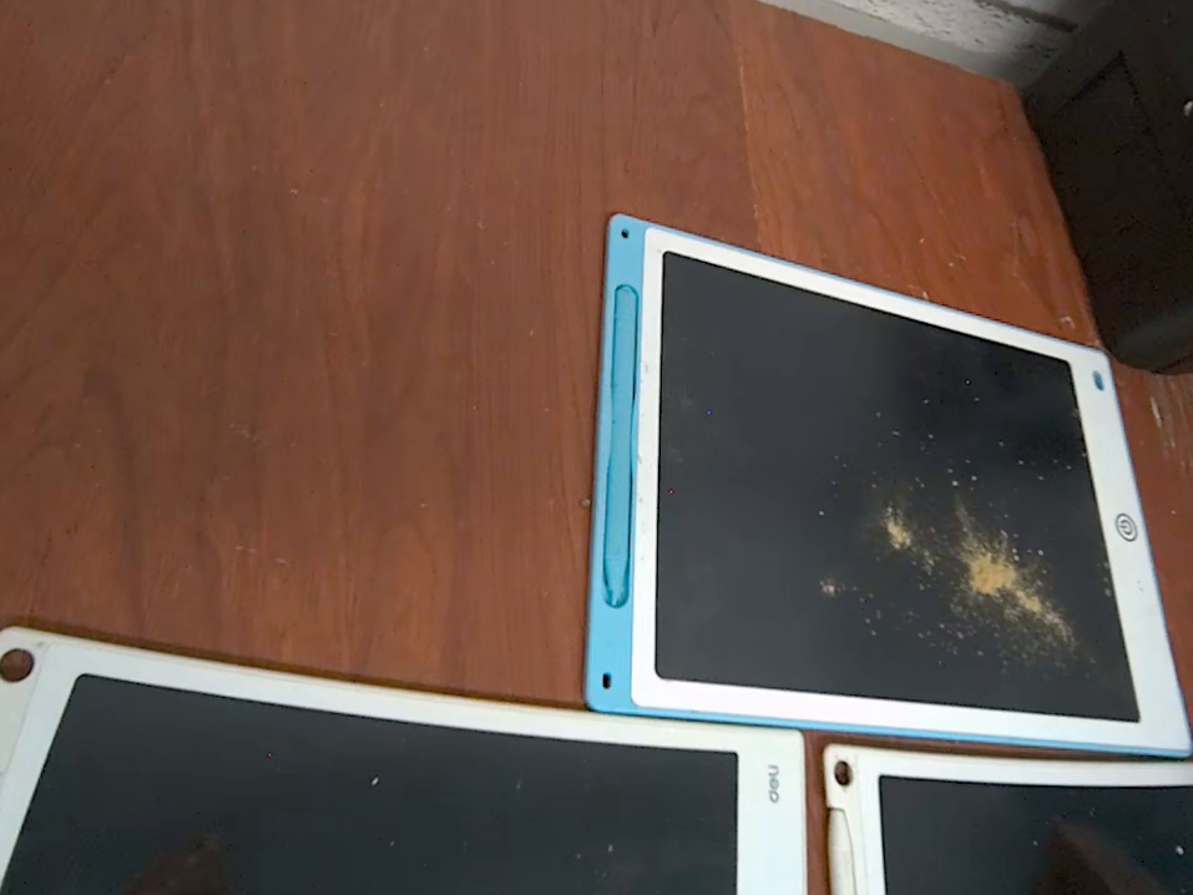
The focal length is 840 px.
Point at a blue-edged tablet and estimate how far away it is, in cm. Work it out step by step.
Location: (871, 537)
Edges: (880, 730), (913, 298)
Size in pixels = sqrt((913 - 880)**2 + (730 - 298)**2) = 433 px
Actual size ~ 18.7 cm
Distance = focal length * actual size / size in pixels = 840 * 18.7 / 433 = 36.3 cm
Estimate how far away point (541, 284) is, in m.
0.335
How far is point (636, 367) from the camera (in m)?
0.333
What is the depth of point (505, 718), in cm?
26.9
